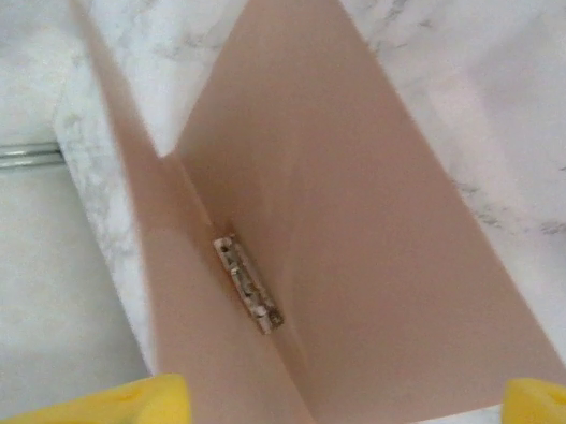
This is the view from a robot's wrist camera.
Would the metal clip have to shift right in the image to move horizontally toward the open folder?
[A] yes [B] no
Answer:
A
If the metal clip slid a bit rightward in the camera's view, would the room between it and the gripper become smaller or larger?
[A] smaller [B] larger
Answer:
A
